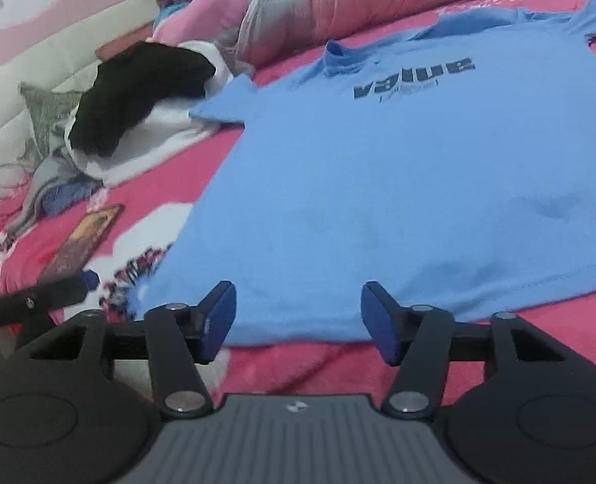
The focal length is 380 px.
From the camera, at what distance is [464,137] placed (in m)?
0.296

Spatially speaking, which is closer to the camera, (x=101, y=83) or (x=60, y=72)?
(x=101, y=83)

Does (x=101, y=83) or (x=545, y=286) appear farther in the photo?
(x=101, y=83)

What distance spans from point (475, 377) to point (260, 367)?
0.126 m

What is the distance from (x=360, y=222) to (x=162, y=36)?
0.774m

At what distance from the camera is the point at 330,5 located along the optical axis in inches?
26.41

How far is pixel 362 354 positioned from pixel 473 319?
0.206 ft

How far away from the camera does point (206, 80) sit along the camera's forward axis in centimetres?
64.2

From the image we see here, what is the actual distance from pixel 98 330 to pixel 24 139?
52.76 inches

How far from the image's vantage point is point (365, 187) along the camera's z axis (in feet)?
0.995

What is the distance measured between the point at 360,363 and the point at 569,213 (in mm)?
154

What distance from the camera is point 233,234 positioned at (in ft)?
1.087

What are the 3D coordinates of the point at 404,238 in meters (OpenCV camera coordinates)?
(0.069, -0.002, 0.242)

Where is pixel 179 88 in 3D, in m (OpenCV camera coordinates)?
(-0.211, -0.270, 0.614)

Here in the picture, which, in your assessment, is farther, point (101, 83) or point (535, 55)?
point (101, 83)

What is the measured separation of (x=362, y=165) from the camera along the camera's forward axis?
33.0cm

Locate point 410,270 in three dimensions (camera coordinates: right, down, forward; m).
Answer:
(0.067, 0.018, 0.220)

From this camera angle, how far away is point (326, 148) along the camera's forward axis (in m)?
0.387

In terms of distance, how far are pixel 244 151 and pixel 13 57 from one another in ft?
4.107

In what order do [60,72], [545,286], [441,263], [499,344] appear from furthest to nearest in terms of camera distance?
1. [60,72]
2. [441,263]
3. [545,286]
4. [499,344]

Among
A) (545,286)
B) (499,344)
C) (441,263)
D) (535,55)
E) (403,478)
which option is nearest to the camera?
(403,478)

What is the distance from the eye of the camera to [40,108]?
0.938 m

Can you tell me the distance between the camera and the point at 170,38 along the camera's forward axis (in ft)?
2.486
